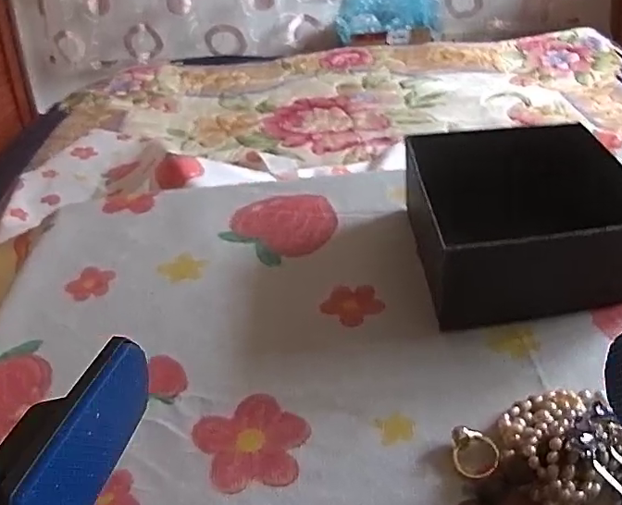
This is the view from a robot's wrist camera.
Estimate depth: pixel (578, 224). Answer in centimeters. 34.3 cm
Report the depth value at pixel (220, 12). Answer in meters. 2.020 m
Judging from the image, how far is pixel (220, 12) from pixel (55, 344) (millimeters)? 1962 mm
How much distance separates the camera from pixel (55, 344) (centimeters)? 32.0 cm
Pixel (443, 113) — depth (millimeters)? 1165 mm
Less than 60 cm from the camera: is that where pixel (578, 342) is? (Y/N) Y
